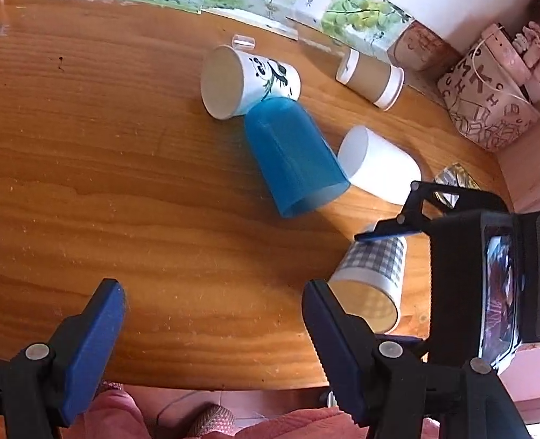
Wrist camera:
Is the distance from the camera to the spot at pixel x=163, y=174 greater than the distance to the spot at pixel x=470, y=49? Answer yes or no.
no
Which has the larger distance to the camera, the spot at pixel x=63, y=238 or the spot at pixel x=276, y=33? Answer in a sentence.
Of the spot at pixel x=63, y=238 and the spot at pixel x=276, y=33, the more remote from the camera is the spot at pixel x=276, y=33.
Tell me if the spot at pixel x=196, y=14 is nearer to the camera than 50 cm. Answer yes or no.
yes
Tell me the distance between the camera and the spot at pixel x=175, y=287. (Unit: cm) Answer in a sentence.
The photo places the spot at pixel x=175, y=287 at a depth of 23.3 cm.
